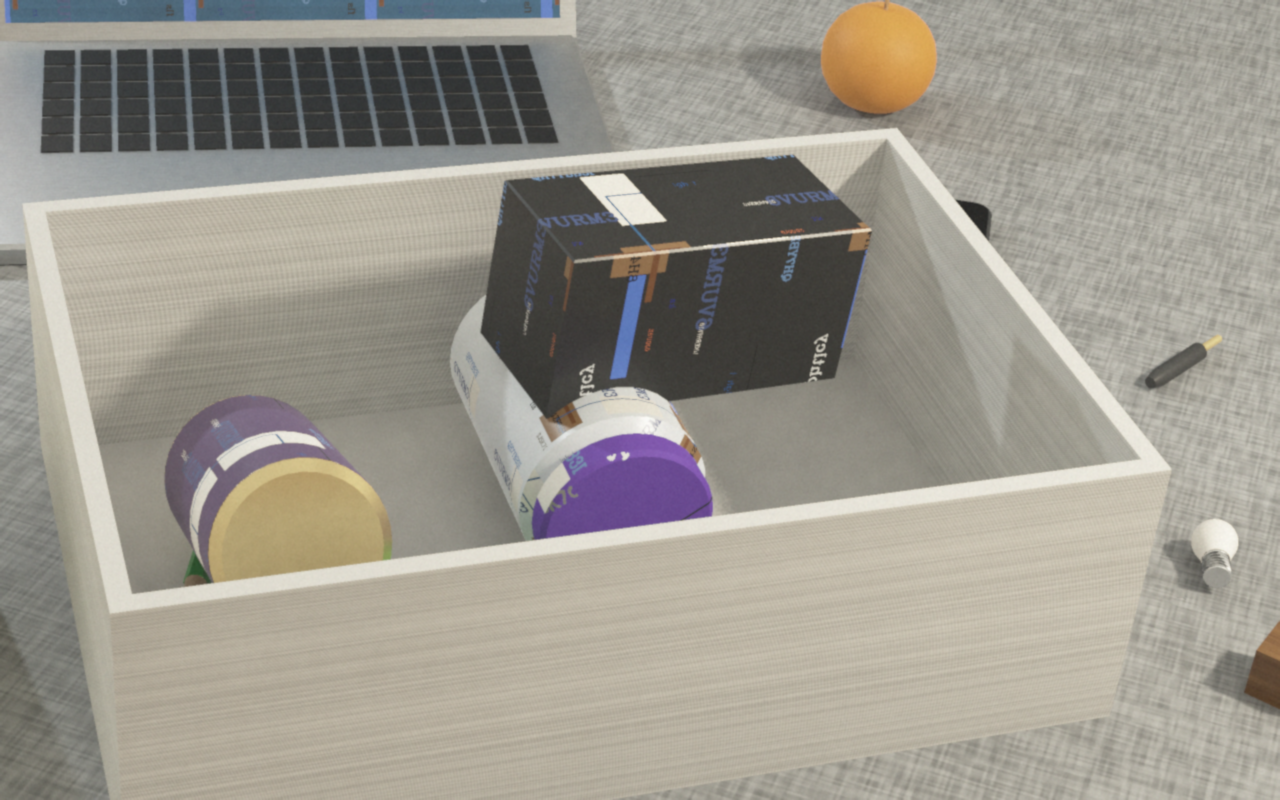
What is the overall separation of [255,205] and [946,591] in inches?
12.89

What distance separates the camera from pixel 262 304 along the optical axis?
40.31 inches

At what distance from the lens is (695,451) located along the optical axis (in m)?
0.949

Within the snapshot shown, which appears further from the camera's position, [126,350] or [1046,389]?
[126,350]

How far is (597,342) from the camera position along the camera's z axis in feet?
3.048

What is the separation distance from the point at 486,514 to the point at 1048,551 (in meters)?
0.252

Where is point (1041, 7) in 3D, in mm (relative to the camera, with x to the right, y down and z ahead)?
(245, -239, 1482)

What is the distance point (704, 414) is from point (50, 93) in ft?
1.361

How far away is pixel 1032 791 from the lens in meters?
0.912

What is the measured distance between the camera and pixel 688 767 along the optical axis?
2.933 ft

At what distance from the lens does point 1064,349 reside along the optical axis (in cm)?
94.3

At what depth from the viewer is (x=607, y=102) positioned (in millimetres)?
1337

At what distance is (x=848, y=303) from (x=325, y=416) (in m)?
0.243

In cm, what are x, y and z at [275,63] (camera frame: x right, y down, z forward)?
(-19.8, -18.2, 131.9)

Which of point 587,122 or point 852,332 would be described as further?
point 587,122

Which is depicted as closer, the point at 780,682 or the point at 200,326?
the point at 780,682

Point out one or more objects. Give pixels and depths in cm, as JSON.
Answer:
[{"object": "can", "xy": [269, 494], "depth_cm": 85.4}, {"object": "plug", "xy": [1180, 363], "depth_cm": 114.9}]

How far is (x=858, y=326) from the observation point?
44.49 inches
